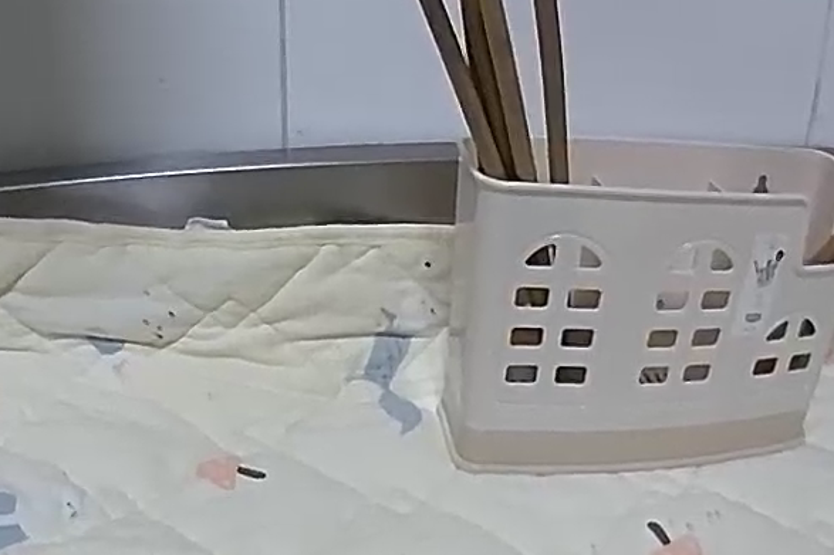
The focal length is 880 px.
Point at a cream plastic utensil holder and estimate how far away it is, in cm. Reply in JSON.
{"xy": [644, 311], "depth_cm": 36.5}
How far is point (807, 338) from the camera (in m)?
0.391
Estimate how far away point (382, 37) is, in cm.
43.5
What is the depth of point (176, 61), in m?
0.421
